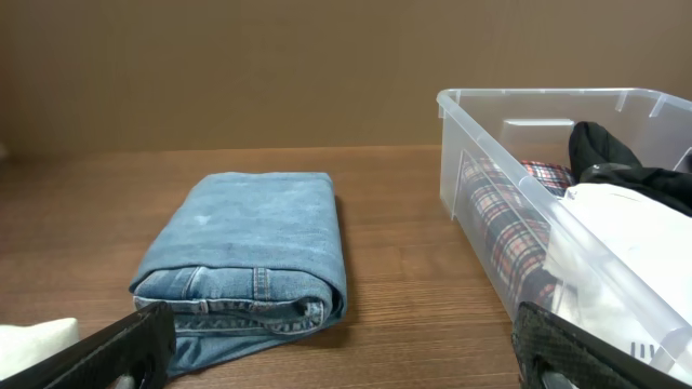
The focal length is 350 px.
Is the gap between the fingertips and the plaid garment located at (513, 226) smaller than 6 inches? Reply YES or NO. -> NO
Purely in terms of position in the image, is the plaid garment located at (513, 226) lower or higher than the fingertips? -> higher
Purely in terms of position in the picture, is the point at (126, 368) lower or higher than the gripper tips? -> lower
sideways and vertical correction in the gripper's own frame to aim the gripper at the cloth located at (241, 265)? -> 3.3 inches left, 4.0 inches down
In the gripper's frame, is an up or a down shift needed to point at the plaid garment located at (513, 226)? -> down
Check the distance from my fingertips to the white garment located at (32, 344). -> approximately 9.2 inches
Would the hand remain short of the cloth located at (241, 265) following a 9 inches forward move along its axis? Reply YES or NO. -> NO
